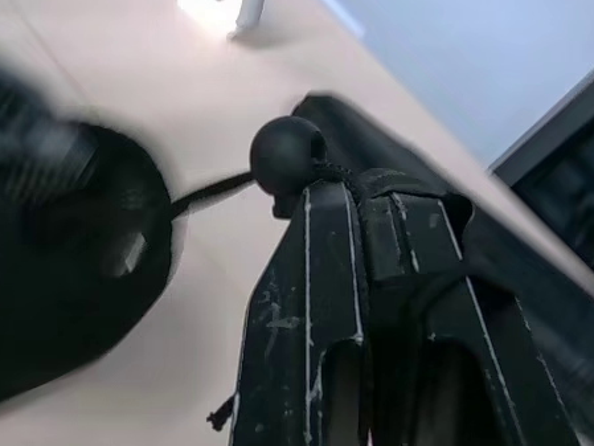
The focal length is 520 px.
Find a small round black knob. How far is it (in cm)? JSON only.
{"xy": [289, 144], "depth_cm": 10.3}
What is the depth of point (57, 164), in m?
0.209
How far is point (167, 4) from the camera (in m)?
0.519
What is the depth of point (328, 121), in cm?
47.5
